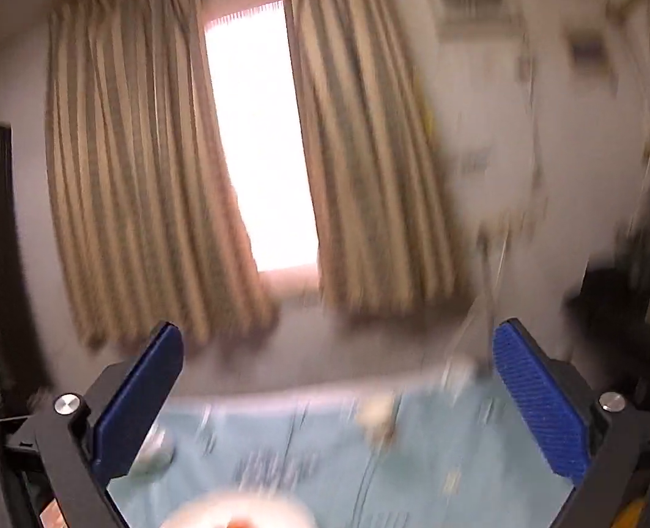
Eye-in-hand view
The nearer to the camera, of the surface at column 421, row 211 and the surface at column 44, row 352, is the surface at column 421, row 211.
Between the surface at column 120, row 372 and the surface at column 626, row 19, the object deeper in the scene is the surface at column 626, row 19.
The distance between the lens and the surface at column 75, row 153 is 121.6 cm.
From the lens, the surface at column 172, row 247 is about 122.3 cm away.
The vector from the surface at column 120, row 372 to the surface at column 279, row 85 has a length of 124.9 cm.
